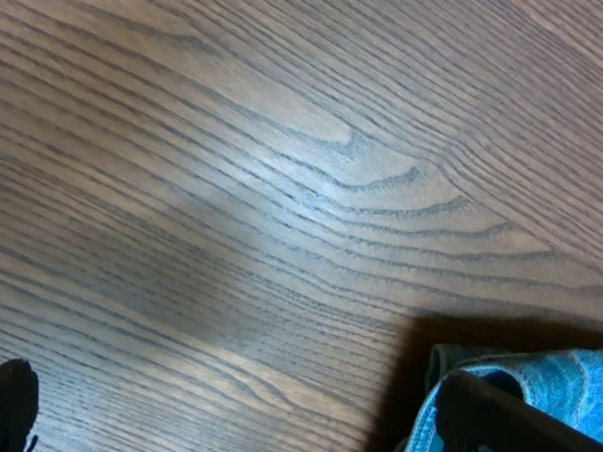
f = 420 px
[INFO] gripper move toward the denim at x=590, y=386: right 0.166 m, down 0.078 m, forward 0.076 m
